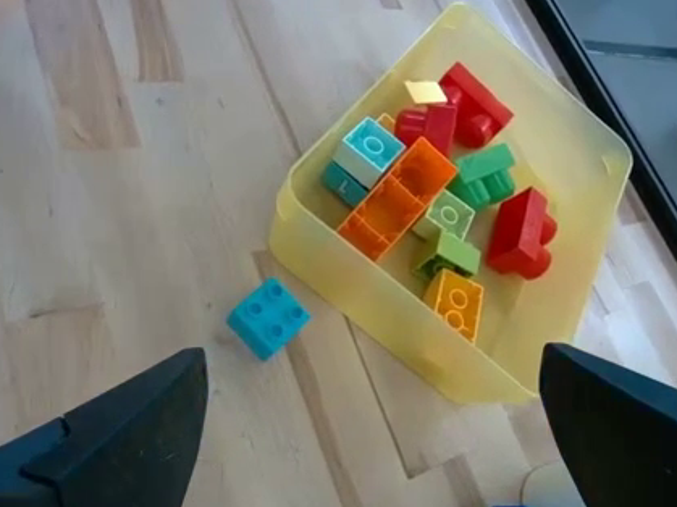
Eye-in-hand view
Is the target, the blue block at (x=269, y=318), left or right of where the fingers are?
left
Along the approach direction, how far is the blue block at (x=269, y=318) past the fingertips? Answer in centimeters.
16.4 centimeters
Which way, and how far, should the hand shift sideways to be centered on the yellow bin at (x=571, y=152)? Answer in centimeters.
18.3 centimeters to the right
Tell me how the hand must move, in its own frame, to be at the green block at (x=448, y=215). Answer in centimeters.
6.6 centimeters to the right, 2.6 centimeters down and 26.3 centimeters forward
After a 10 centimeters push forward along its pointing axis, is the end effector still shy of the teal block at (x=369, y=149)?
yep
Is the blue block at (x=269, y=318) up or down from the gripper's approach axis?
down
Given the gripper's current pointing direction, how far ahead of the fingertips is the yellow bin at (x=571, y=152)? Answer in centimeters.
35.0 centimeters
